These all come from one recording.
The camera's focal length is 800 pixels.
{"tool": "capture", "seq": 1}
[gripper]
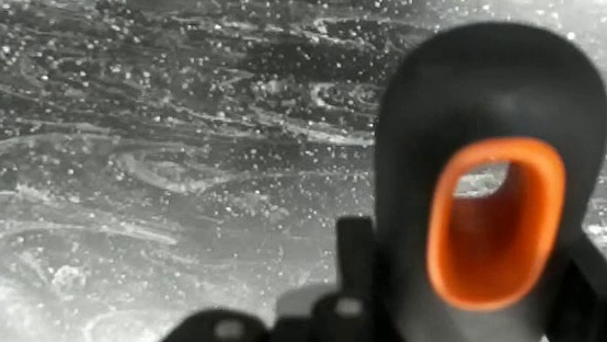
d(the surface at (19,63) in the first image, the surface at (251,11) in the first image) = 9.6 centimeters
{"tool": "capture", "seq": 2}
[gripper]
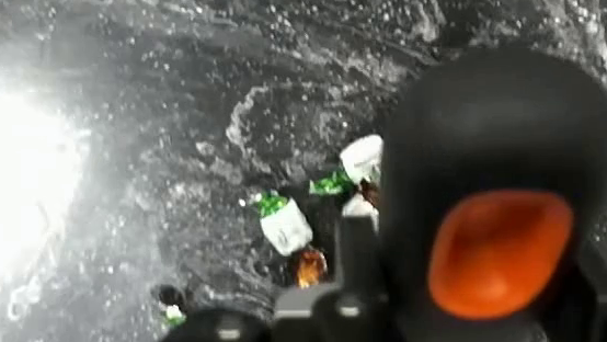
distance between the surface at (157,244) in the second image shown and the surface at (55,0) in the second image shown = 11.9 centimeters
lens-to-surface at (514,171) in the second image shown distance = 12.9 centimeters
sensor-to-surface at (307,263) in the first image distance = 40.4 centimeters
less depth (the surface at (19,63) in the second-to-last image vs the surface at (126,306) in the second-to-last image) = the surface at (19,63) in the second-to-last image
